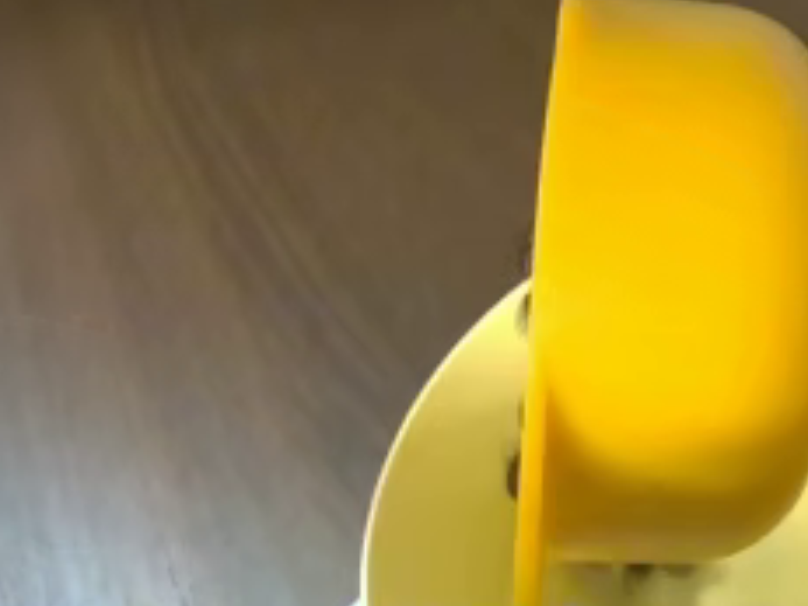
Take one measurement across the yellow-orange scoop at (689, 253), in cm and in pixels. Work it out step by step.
Real size ~ 5.6 cm
Endpoints: (670, 560), (705, 4)
Size in the image = sqrt((705 - 670)**2 + (560 - 4)**2) = 557 px
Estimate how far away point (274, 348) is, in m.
0.400
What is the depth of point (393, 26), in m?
0.492
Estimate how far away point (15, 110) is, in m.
0.623
